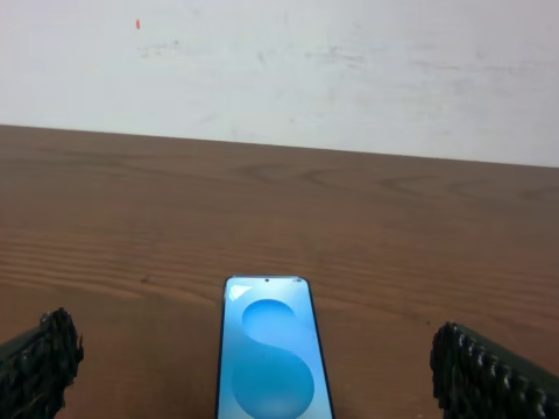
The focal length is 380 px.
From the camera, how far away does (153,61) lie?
0.554 metres

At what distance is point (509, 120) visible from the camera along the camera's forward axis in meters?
0.600

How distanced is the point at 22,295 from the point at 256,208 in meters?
0.252

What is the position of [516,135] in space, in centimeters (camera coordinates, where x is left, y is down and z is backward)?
(-37.0, -11.6, -61.3)

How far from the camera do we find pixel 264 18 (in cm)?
52.4

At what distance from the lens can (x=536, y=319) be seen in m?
0.342

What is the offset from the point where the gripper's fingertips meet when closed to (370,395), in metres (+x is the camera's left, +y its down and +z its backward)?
(-0.070, 0.095, -0.170)

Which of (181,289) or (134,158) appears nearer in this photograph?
(181,289)

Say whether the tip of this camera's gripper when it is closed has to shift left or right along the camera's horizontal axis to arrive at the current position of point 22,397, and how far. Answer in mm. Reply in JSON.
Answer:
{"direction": "left", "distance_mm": 47}

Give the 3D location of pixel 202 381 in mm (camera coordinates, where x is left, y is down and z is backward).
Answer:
(54, 120, -260)

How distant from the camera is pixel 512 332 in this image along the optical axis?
1.075ft

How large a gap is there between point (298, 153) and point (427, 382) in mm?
396

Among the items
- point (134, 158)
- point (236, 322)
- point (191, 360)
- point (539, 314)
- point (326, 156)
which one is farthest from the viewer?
point (326, 156)

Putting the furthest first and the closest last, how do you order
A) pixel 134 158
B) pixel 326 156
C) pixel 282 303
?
pixel 326 156, pixel 134 158, pixel 282 303

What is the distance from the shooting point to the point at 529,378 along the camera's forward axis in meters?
0.070

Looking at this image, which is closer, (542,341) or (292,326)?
(292,326)

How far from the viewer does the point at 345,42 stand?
539mm

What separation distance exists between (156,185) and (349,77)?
320mm

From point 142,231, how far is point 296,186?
21.0 cm

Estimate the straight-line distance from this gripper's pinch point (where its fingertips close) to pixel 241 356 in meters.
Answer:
0.191

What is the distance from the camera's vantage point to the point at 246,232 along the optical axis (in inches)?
16.22

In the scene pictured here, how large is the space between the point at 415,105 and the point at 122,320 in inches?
19.85

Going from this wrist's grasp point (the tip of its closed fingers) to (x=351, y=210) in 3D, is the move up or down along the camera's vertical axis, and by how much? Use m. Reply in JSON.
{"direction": "up", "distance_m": 0.033}

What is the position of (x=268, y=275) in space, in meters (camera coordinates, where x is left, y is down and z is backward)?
(0.011, 0.062, -0.357)

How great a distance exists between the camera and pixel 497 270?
0.396 meters

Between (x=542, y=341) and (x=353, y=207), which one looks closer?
(x=542, y=341)

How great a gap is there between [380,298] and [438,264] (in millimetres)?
90
